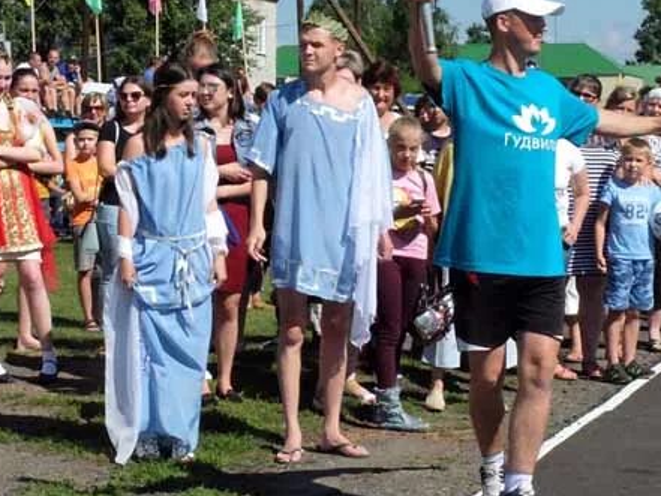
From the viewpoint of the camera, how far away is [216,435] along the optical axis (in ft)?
27.9

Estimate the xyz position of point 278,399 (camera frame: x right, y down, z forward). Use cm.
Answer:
(-33, 94, 982)

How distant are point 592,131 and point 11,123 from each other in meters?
4.62

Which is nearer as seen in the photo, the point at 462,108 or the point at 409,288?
the point at 462,108

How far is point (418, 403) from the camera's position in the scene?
9982 mm

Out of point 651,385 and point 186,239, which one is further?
point 651,385

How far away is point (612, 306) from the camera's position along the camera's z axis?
1152cm

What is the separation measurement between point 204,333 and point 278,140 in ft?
3.45

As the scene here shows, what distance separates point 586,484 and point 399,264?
2172 mm

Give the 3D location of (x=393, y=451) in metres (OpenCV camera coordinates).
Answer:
(0.33, 1.07, 8.34)

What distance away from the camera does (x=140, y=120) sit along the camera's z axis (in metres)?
8.90

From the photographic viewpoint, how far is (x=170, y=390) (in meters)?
7.76

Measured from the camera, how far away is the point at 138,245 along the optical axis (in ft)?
25.8

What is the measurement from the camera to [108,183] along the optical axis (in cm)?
884

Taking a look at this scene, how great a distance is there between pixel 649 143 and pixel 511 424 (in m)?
7.03

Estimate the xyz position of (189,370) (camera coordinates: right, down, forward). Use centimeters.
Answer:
(-71, 62, 786)

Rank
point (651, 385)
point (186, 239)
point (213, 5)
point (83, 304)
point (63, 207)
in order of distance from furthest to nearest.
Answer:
point (213, 5), point (63, 207), point (83, 304), point (651, 385), point (186, 239)

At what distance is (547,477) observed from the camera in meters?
7.61

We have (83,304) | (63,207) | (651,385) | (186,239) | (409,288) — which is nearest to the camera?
(186,239)

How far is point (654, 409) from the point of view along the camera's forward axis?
9884 mm

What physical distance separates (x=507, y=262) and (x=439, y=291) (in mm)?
2355

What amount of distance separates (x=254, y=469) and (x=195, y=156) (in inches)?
63.1
